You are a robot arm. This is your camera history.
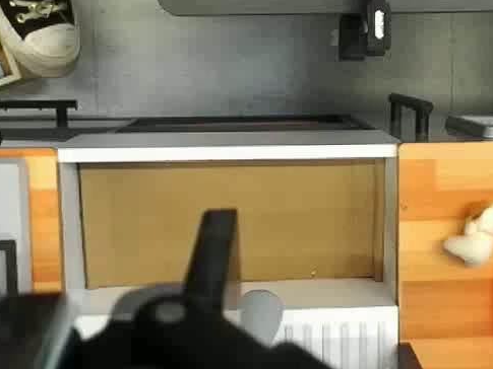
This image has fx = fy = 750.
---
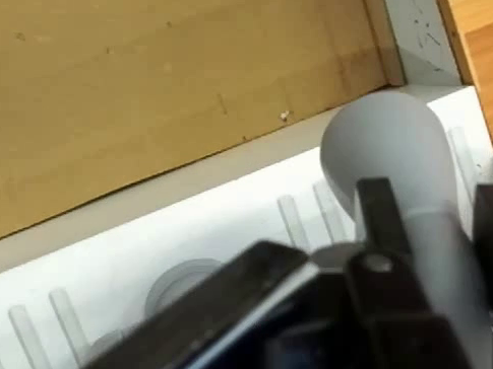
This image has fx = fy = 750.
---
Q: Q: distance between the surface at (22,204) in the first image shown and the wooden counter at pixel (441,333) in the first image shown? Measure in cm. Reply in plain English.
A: My estimate is 43 centimetres.
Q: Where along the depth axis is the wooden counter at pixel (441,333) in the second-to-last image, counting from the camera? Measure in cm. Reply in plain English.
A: 73 centimetres, roughly.
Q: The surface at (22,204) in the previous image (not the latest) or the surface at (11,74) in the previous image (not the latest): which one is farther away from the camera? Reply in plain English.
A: the surface at (11,74) in the previous image (not the latest)
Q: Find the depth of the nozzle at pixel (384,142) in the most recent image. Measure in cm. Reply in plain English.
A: 18 centimetres, roughly.
